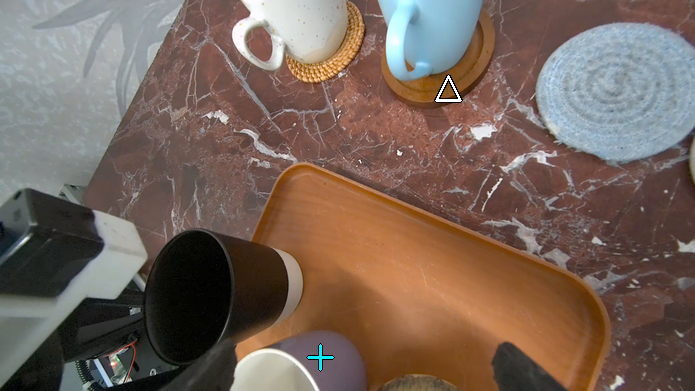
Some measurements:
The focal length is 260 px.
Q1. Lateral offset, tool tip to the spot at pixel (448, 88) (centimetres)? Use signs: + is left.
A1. -8.7

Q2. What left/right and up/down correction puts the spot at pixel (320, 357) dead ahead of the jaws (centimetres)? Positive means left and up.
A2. [+2.6, -8.5]

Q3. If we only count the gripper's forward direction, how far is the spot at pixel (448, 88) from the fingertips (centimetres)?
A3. 20.5

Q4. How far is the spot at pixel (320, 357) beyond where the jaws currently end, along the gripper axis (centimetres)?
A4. 5.8

